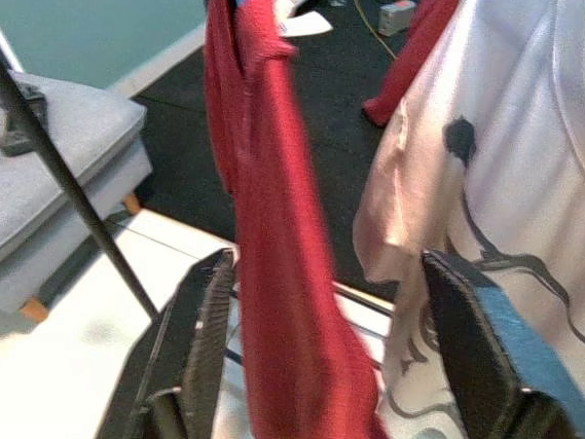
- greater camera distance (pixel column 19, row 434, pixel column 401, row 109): pixel column 19, row 434
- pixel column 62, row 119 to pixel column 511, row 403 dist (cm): 98.8
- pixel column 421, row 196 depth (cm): 36.1
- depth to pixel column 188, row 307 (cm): 8.5
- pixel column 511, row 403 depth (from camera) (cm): 7.0
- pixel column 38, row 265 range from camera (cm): 81.7
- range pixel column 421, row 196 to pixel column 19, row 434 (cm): 84.0
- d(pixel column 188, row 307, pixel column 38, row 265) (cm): 87.8
